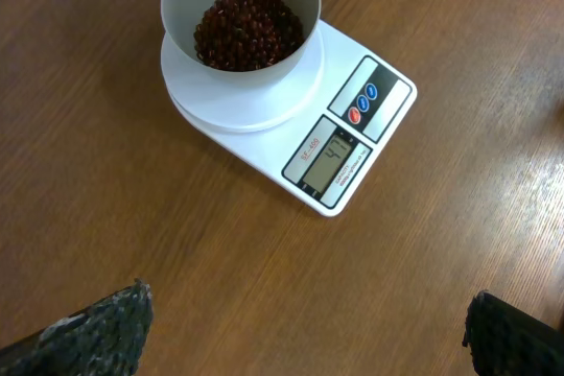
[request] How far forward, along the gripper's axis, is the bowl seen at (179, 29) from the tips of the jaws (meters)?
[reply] 0.220 meters
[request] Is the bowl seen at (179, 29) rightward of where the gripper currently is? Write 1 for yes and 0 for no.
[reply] 0
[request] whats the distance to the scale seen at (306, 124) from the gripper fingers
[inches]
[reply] 8.9 inches
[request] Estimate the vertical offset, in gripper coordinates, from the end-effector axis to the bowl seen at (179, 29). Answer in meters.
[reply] 0.068 meters up
